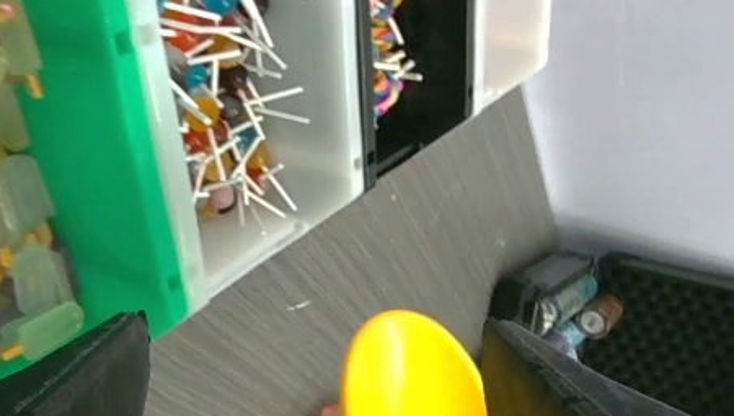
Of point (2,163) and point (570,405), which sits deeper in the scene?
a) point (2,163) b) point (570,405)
a
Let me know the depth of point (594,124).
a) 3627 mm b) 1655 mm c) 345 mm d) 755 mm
d
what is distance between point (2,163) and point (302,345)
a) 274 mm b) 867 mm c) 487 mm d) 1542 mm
a
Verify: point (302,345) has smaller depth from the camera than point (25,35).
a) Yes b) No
b
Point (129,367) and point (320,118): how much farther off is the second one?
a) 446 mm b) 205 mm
b
